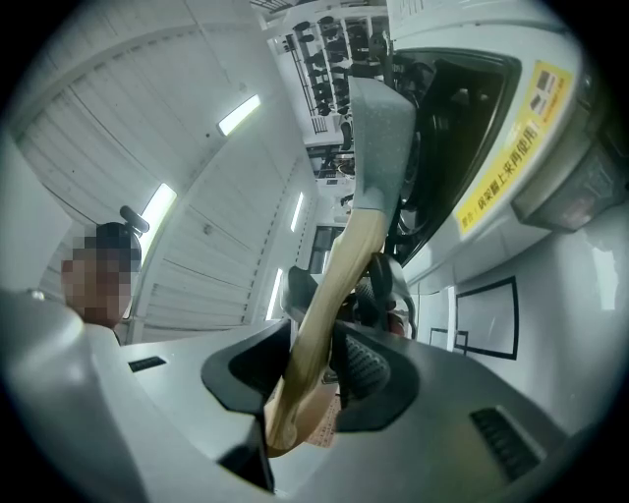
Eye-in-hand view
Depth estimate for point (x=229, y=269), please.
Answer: About 2.37 m.
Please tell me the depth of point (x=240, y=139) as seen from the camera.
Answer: About 2.11 m.
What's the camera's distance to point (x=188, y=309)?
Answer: About 1.60 m.
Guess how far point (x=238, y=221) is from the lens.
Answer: About 2.48 m.
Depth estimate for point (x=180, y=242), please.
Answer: About 1.50 m.
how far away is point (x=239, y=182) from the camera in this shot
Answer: About 2.36 m.
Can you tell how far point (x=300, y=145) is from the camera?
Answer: About 4.16 m.
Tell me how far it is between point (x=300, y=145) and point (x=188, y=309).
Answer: About 5.06 m.
